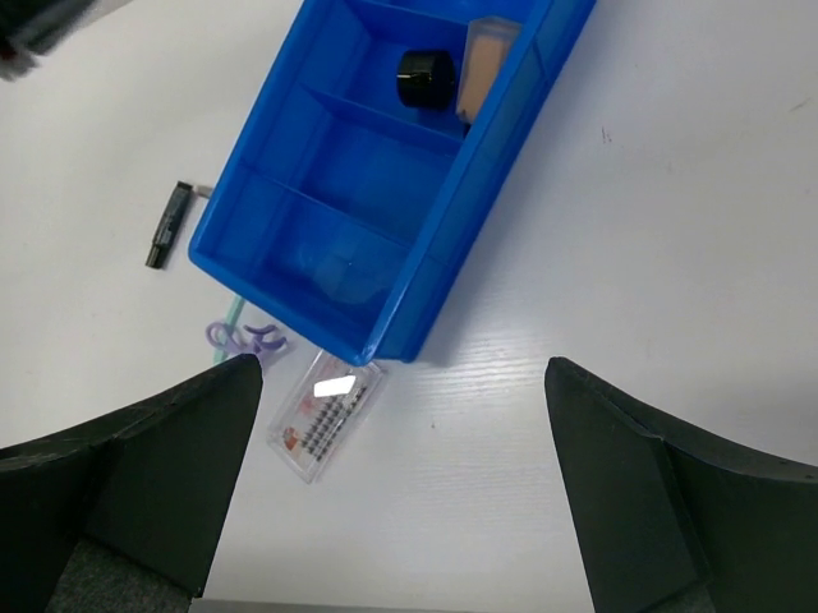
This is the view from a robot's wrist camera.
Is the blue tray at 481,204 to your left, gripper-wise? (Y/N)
N.
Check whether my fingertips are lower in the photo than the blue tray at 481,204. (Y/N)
Y.
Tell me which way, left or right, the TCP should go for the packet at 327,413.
left
